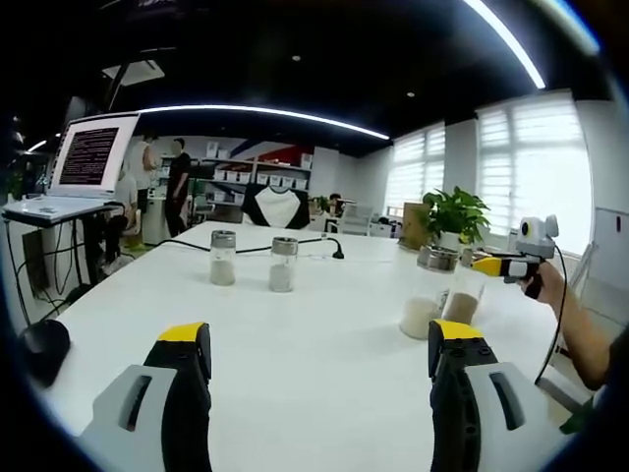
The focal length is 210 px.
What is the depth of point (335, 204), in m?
3.485
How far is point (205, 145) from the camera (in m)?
4.223
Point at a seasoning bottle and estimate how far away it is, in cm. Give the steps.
Location: (285, 246)
Opposite edges: (281, 291), (285, 238)
Apparent size = sqrt((285 - 281)**2 + (291 - 238)**2) = 53 px
Real size ~ 9.0 cm
Depth = focal length * real size / apparent size = 210 * 9.0 / 53 = 35.7 cm
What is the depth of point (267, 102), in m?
3.190
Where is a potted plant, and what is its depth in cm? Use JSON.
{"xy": [457, 220], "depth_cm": 81.5}
